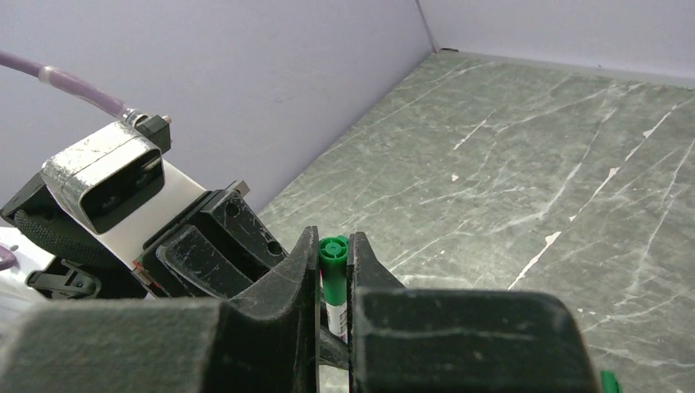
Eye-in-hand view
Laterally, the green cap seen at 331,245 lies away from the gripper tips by 0.3 centimetres to the left.
